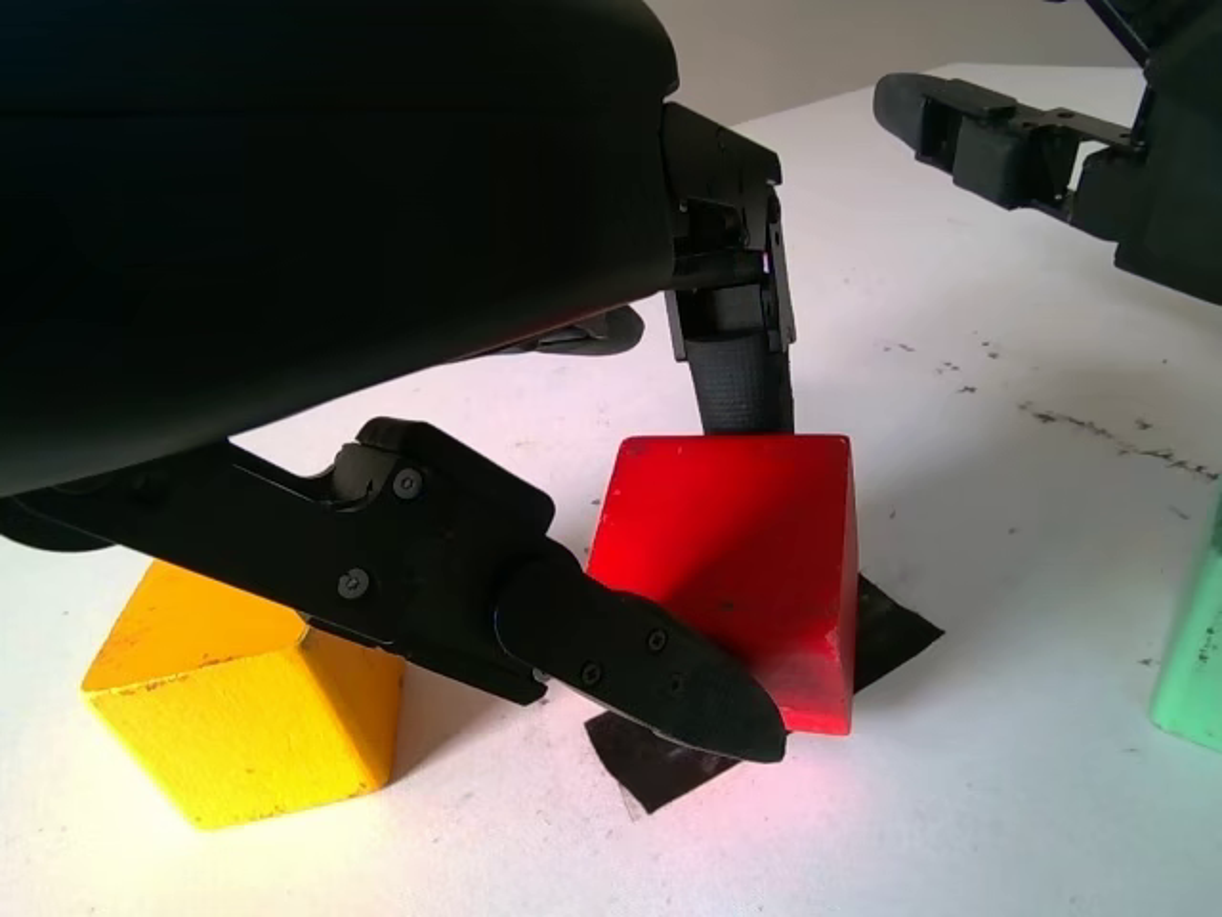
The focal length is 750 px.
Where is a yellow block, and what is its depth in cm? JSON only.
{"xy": [237, 698], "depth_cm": 15.1}
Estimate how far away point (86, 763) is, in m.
0.196
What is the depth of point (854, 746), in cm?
16.3
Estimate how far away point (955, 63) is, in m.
0.659
